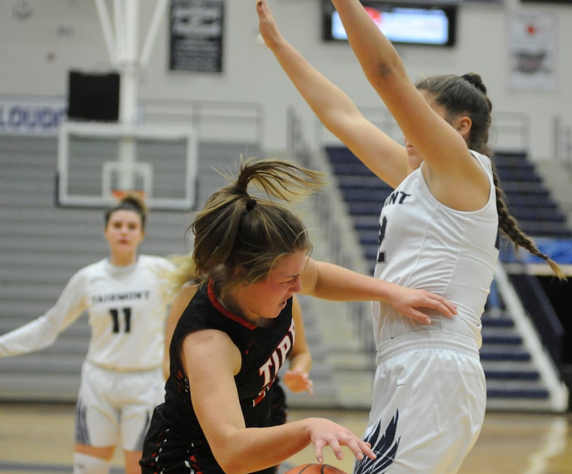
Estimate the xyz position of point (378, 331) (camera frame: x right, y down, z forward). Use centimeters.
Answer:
(28, 29, 297)

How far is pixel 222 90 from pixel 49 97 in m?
3.15

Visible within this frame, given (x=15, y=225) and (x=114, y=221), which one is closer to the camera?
(x=114, y=221)

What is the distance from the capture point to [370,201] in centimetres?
1700

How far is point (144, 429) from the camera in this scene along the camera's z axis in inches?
195

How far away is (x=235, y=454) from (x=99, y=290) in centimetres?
300

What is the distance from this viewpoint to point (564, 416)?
525 inches

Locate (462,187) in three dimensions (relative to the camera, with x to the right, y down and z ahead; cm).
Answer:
(49, -14, 273)

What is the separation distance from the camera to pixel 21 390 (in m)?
12.8

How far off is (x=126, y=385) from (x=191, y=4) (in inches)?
564

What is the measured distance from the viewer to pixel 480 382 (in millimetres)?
2831

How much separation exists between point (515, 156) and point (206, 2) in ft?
21.1

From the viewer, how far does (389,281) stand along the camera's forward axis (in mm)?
2924

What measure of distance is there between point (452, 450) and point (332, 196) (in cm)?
1454

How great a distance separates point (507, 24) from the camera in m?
19.2

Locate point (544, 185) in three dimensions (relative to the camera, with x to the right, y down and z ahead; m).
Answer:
(4.74, -0.93, 17.96)

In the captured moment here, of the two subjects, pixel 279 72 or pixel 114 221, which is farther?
pixel 279 72

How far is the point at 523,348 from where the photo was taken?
14480mm

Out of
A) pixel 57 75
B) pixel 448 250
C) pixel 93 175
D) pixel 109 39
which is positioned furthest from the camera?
pixel 57 75

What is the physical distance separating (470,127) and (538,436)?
28.7ft

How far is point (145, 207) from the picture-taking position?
5412 mm

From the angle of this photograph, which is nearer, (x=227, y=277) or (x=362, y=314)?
(x=227, y=277)

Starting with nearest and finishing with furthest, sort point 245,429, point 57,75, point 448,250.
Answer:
point 245,429
point 448,250
point 57,75
